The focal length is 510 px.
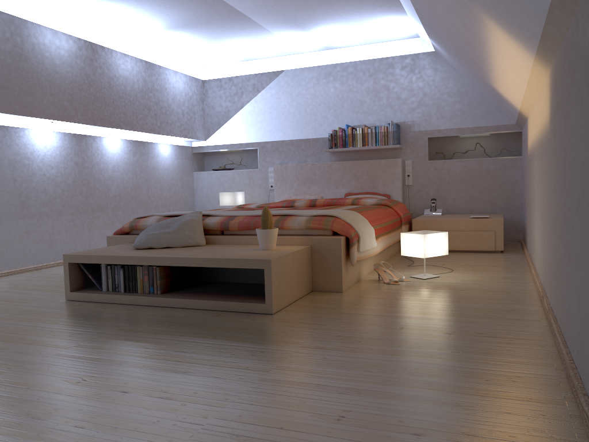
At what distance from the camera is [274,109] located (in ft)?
21.9

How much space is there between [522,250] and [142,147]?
4403 mm

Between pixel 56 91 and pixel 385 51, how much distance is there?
3.66 m

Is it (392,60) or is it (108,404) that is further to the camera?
(392,60)

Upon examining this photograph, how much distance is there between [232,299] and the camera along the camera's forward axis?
2953 mm

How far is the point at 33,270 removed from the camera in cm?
468

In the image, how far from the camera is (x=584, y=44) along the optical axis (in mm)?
1531

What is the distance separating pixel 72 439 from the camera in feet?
4.74

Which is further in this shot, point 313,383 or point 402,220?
point 402,220

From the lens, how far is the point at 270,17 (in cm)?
506

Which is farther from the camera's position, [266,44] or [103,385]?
[266,44]

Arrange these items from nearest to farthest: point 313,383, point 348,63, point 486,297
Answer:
point 313,383 < point 486,297 < point 348,63

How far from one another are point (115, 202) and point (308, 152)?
2424mm

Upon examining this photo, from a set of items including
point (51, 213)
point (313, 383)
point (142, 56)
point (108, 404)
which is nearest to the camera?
point (108, 404)

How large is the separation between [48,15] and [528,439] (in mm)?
4963

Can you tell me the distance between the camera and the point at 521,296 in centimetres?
305

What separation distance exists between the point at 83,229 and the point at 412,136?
3819mm

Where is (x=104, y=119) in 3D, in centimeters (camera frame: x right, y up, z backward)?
(-196, 104, -526)

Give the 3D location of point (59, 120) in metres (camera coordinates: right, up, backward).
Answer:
(-2.18, 0.93, -4.72)

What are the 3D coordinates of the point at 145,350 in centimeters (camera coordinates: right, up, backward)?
(-65, -57, -224)

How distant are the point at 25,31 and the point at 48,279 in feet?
7.03

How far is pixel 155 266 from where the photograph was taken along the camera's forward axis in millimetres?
3164

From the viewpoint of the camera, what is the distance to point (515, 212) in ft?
18.6
